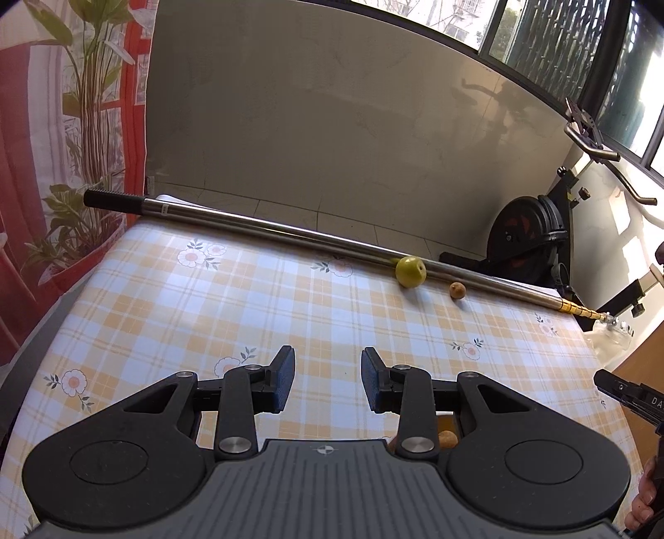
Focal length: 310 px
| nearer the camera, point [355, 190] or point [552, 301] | Point [552, 301] |
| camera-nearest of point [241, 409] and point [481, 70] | Point [241, 409] |
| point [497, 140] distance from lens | 123.4 centimeters |
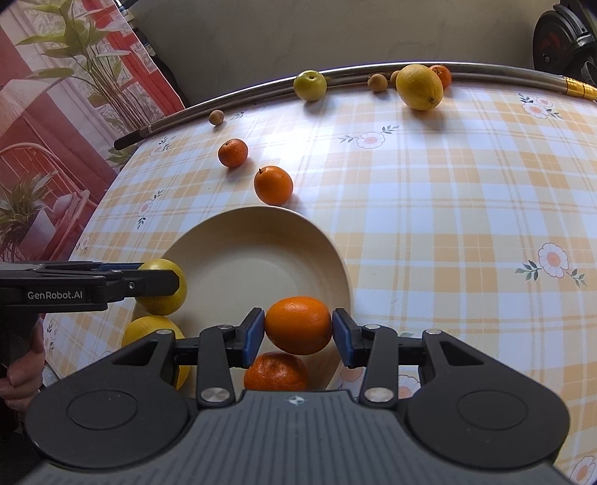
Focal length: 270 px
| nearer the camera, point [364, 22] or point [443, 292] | Point [443, 292] |
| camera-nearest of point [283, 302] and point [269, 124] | Point [283, 302] |
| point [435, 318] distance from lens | 16.5 centimeters |
